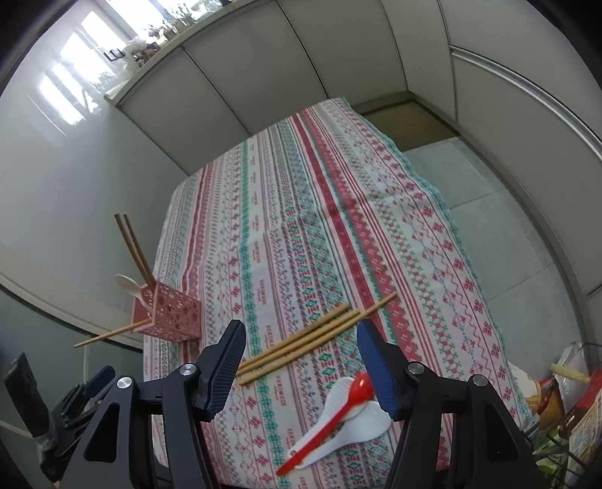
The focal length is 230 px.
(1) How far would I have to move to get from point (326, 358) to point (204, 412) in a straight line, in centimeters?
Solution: 21.9
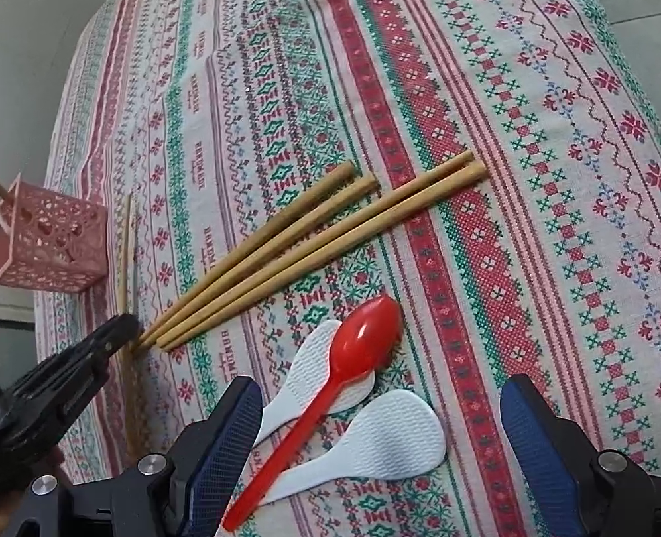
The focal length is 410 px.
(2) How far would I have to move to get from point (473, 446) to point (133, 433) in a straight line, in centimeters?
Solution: 26.0
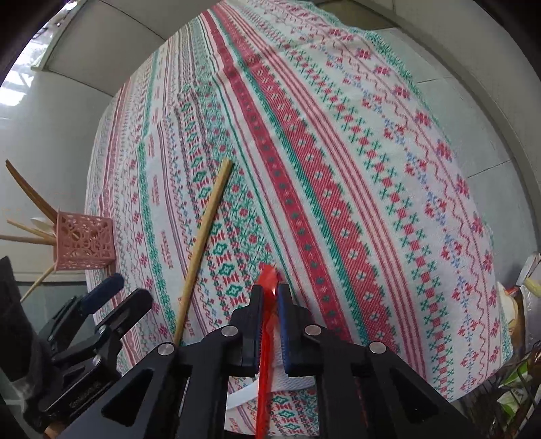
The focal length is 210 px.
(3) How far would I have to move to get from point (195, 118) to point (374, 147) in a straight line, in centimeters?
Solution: 18.4
